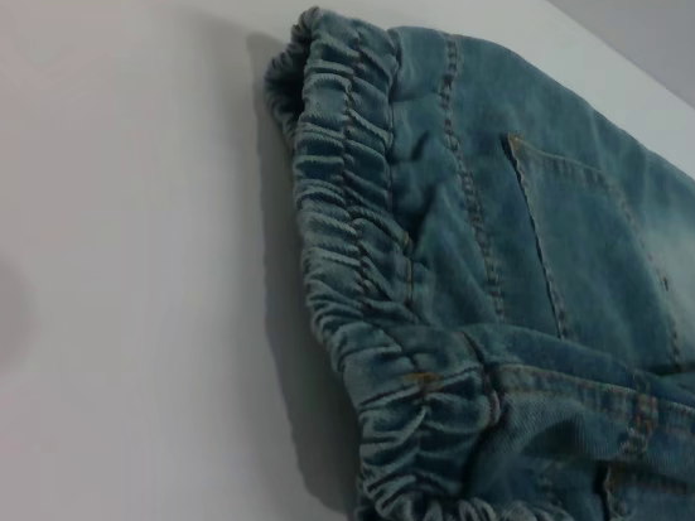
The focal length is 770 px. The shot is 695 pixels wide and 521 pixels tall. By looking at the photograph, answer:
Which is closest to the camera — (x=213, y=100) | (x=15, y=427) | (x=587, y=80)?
(x=15, y=427)

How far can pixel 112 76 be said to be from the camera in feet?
0.769

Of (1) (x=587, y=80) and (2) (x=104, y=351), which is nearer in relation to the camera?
(2) (x=104, y=351)

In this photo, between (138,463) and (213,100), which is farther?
(213,100)

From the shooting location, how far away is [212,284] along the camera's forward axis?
229mm

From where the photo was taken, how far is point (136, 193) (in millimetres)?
224

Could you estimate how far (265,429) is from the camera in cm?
22.1

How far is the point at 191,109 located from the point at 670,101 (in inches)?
17.88

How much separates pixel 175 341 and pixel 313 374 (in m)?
0.048

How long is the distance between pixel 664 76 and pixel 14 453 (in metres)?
0.545

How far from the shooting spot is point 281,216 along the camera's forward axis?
260mm

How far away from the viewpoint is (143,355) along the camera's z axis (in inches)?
8.07

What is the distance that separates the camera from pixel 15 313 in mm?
187

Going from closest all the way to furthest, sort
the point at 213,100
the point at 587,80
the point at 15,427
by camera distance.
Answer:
the point at 15,427, the point at 213,100, the point at 587,80

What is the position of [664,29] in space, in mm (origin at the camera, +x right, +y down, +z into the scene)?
(217, -159, 533)

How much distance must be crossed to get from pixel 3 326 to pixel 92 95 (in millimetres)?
77

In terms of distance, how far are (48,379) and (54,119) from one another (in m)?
0.074

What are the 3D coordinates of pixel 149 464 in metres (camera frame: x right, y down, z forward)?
(-0.050, 0.051, 0.194)

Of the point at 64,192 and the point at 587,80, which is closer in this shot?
the point at 64,192

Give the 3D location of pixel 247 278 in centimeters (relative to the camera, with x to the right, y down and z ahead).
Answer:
(-3.1, 0.6, 23.9)

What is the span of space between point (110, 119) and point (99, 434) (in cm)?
9.3

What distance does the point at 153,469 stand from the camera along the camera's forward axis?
0.637 feet

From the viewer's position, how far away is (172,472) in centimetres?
19.7
